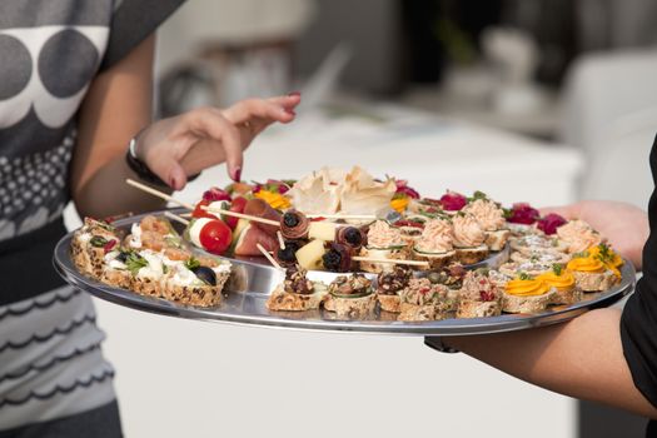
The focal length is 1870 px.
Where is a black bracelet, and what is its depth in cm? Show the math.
Position in the image: (145, 168)
Opposite edges: (125, 154), (188, 182)
Size in the image = sqrt((188 - 125)**2 + (182 - 154)**2) = 69 px
True size ~ 6.1 cm
Depth = focal length * true size / size in the image = 1870 * 6.1 / 69 = 165.3 cm
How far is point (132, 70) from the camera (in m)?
1.739
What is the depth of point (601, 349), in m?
1.384
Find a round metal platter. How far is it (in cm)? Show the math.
Position in the image: (268, 278)
Opposite edges: (58, 268), (618, 298)
Size in the image = sqrt((618 - 58)**2 + (298 - 268)**2) = 561 px
True size ~ 40.3 cm
Depth = focal length * true size / size in the image = 1870 * 40.3 / 561 = 134.3 cm
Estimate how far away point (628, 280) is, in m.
1.439
